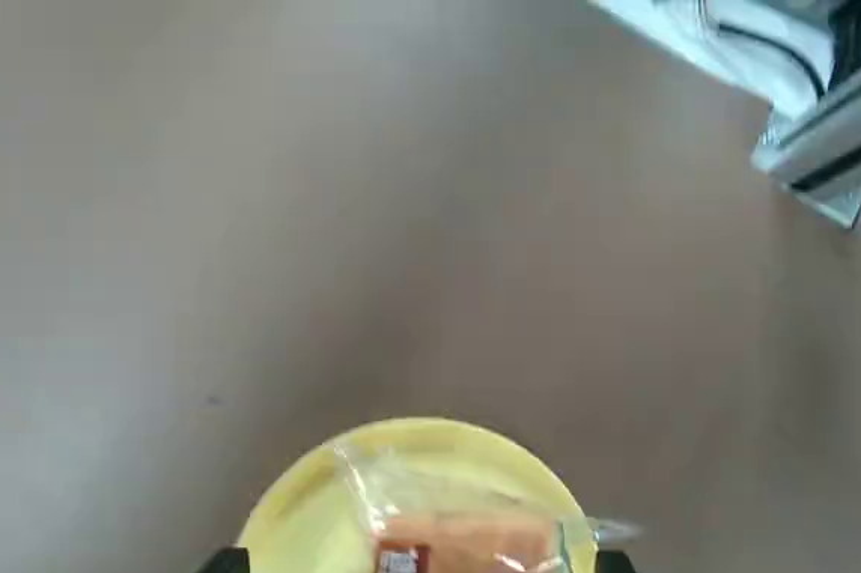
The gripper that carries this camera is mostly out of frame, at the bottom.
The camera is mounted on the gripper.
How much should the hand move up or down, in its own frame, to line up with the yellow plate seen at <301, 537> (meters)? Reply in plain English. In the gripper frame, the vertical correction needed to align with the yellow plate seen at <301, 537> is 0.051 m down.
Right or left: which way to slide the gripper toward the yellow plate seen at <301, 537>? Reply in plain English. The yellow plate seen at <301, 537> lies to the gripper's left.
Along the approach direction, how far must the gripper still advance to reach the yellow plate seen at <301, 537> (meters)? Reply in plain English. The axial distance from the jaws to the yellow plate seen at <301, 537> is 0.130 m.
